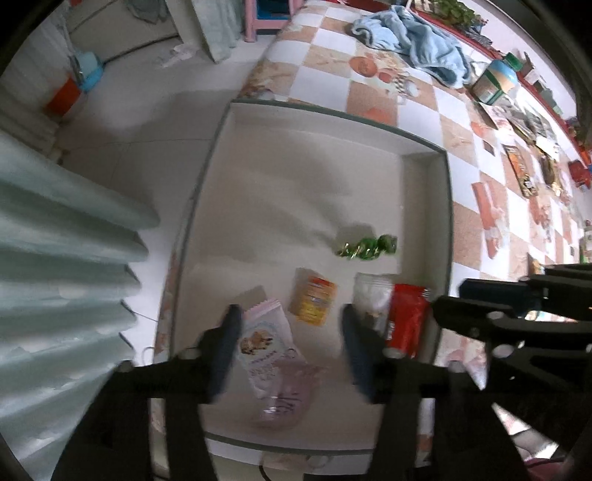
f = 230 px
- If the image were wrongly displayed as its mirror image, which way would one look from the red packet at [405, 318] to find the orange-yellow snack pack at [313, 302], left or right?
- right
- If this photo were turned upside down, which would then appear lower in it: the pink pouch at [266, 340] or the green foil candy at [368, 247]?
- the green foil candy
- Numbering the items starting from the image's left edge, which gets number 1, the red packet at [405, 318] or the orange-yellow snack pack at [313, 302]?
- the orange-yellow snack pack
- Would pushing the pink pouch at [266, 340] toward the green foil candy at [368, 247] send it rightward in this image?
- yes
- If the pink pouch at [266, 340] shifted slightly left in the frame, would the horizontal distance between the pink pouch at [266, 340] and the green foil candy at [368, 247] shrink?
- no
